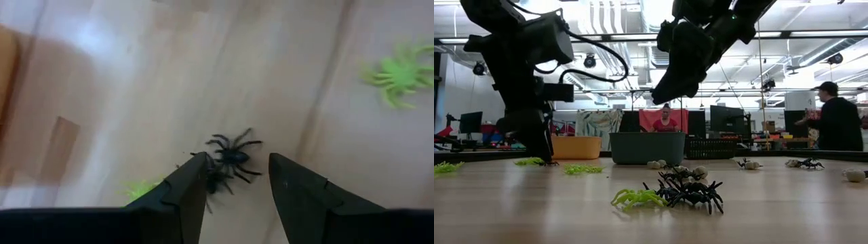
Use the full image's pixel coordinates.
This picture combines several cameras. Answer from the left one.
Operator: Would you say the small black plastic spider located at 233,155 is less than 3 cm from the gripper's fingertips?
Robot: Yes
